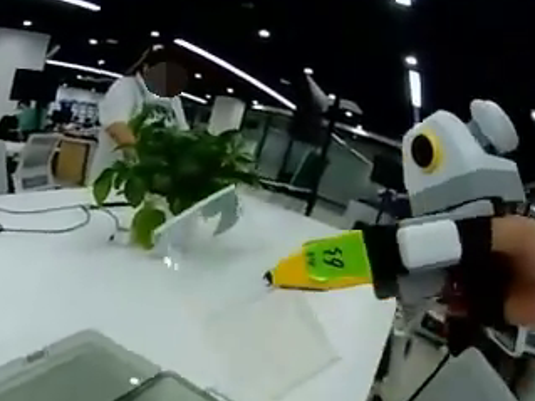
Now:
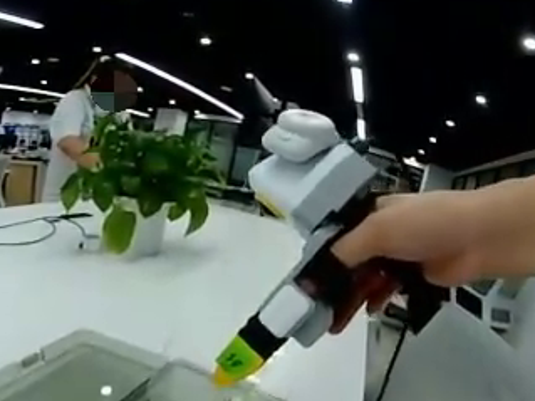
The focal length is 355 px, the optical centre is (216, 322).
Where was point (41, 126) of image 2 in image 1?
[97, 105]
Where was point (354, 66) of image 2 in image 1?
[412, 69]
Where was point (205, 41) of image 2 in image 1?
[264, 33]
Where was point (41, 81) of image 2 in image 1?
[98, 61]
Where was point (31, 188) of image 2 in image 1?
[82, 166]
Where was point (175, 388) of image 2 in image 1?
[163, 397]
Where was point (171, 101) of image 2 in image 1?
[230, 90]
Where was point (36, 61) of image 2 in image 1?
[93, 41]
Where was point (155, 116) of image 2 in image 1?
[212, 103]
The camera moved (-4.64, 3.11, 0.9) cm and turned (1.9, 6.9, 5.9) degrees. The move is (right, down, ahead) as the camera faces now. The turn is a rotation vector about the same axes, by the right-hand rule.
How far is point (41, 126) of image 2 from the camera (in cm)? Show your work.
Match in image 1: (97, 105)
Lens distortion: too large to triangulate
Depth ~ 458.6 cm
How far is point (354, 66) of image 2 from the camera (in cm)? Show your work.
Match in image 1: (412, 69)
Lens distortion: too large to triangulate
Depth ~ 331.5 cm
